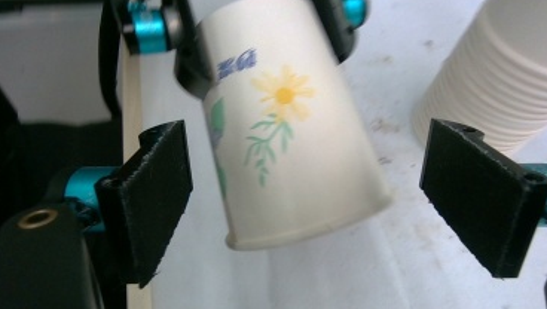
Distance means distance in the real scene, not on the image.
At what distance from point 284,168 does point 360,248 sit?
117 mm

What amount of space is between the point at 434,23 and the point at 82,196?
345mm

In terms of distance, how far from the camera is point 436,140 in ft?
0.325

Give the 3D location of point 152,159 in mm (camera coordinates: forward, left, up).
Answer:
(82, 31, -1)

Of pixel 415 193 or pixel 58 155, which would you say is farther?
pixel 58 155

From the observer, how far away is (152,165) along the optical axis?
82 millimetres

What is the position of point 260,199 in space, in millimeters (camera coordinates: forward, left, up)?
(103, 4, -14)

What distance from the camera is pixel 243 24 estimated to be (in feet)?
0.362

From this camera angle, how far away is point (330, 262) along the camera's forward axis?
18.9cm

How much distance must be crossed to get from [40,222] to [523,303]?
9.23 inches

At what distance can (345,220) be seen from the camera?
0.098 meters

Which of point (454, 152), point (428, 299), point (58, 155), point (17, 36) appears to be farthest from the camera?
point (17, 36)

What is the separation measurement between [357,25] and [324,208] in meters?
0.090

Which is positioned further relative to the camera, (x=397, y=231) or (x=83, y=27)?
(x=83, y=27)

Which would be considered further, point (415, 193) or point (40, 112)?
point (40, 112)

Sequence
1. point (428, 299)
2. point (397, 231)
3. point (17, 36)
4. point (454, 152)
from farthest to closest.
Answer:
point (17, 36) > point (397, 231) > point (428, 299) > point (454, 152)

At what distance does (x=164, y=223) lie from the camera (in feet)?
0.286

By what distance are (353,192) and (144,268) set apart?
0.205 ft

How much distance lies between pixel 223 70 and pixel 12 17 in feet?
4.880

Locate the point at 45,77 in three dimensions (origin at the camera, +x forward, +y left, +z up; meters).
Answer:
(1.052, 0.736, 0.247)

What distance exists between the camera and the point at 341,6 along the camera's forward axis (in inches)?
5.19

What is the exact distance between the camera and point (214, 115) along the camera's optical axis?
0.113 metres

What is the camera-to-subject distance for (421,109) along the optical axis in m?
0.233
